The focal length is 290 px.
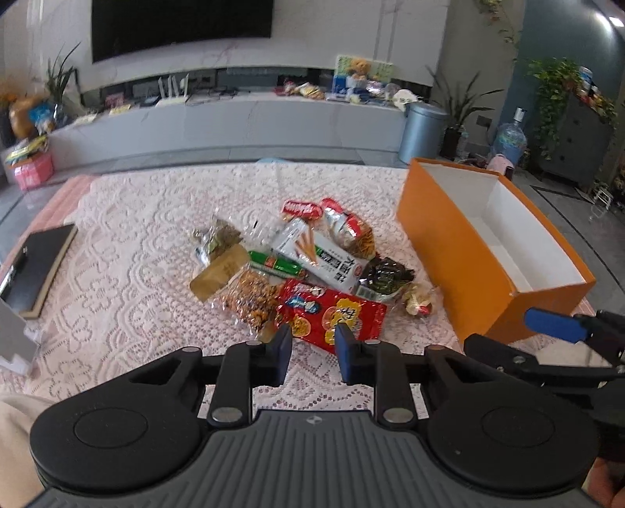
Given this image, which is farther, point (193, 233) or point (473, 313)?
point (193, 233)

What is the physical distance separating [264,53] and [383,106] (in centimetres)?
82.7

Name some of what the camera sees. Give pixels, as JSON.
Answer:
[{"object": "pink lace cloth", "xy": [137, 242]}]

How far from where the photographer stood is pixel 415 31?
1.421 meters

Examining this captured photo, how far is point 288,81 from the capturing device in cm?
164.2

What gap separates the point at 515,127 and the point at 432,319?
94.77 inches

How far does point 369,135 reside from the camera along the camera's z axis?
5.582 feet

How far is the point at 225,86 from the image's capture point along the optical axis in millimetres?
1595

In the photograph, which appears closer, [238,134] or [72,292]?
[72,292]

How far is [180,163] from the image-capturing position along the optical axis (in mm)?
1467

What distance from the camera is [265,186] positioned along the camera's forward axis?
0.538 metres

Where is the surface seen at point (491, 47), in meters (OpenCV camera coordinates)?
(1.377, -1.679, 1.468)

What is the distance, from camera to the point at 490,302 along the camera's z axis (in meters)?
0.270

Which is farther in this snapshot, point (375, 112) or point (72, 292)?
point (375, 112)

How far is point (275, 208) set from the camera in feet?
1.599

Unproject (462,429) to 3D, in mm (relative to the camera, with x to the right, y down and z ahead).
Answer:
(34, 38, 53)

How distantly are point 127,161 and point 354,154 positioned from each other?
1444 millimetres

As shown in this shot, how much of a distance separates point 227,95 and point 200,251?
5.157 ft
